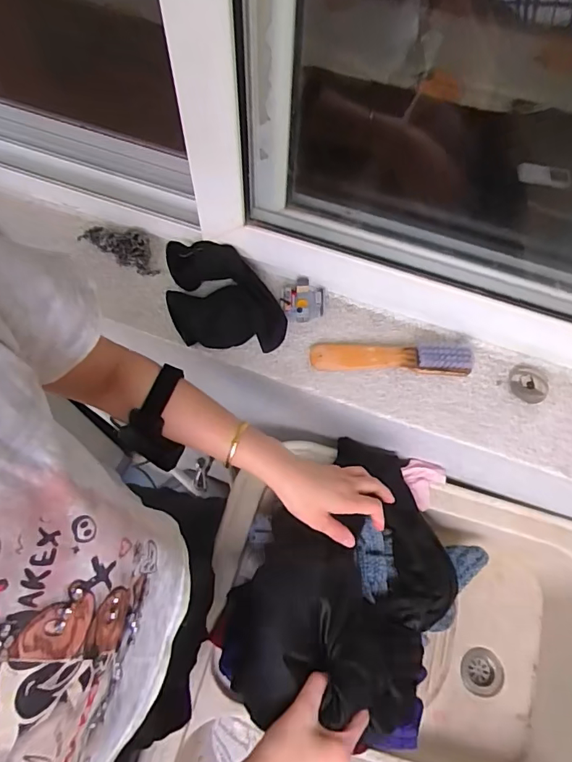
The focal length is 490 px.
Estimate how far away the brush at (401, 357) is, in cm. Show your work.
Edges: (309, 359), (473, 359)
Real size parallel to the image plane ≈ 21.1 cm
Size in the image = 473 − 309 = 164 px
Distance = focal length × real size / size in the image = 490 × 21.1 / 164 = 63.0 cm
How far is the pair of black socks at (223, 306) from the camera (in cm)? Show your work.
Edges: (166, 304), (280, 304)
Real size parallel to the image plane ≈ 14.8 cm
Size in the image = 280 − 166 = 114 px
Distance = focal length × real size / size in the image = 490 × 14.8 / 114 = 63.6 cm
